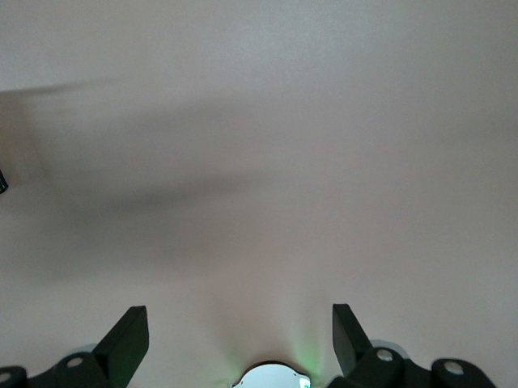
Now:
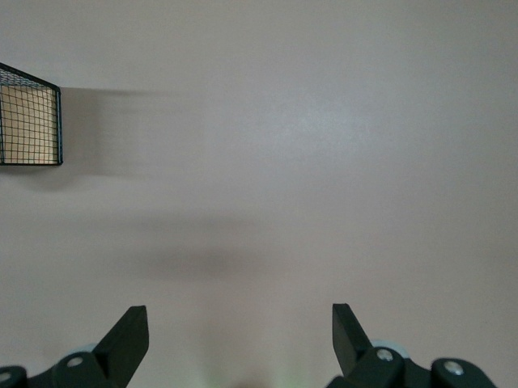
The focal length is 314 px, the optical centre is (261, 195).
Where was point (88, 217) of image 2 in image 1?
[60, 238]
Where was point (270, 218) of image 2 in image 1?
[262, 204]
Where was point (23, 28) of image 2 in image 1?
out of view
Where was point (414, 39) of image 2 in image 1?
out of view
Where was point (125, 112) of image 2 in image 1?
[61, 114]
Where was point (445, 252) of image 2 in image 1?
[455, 206]
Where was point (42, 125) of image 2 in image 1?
out of view
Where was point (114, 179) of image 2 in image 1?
[75, 194]
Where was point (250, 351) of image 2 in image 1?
[264, 329]
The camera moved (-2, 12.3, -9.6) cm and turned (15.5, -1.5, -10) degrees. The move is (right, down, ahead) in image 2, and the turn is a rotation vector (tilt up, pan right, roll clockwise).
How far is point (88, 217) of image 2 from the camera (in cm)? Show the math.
Match in image 1: (60, 238)
Lens distortion: small
Without the rotation = (60, 238) rotated by (-15.5, 1.5, 10) degrees = (47, 290)
Disparity in y = 290 − 217 = 73 px
Pixels from centre = 290 − 195 = 95 px
Depth = (focal length × move down − pixels from centre × move ahead) ÷ disparity = (314 × 12.3 − 95 × (-9.6)) ÷ 73 = (3862.2 − (-912)) ÷ 73 = 4774.2 ÷ 73 = 65.4 cm
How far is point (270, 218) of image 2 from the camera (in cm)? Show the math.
Match in image 1: (262, 204)
Lens distortion: small
Without the rotation = (262, 204) rotated by (-15.5, 1.5, 10) degrees = (261, 292)
Disparity in y = 292 − 218 = 74 px
Pixels from centre = 292 − 195 = 97 px
Depth = (focal length × move down − pixels from centre × move ahead) ÷ disparity = (314 × 12.3 − 97 × (-9.6)) ÷ 74 = (3862.2 − (-931.2)) ÷ 74 = 4793.4 ÷ 74 = 64.8 cm
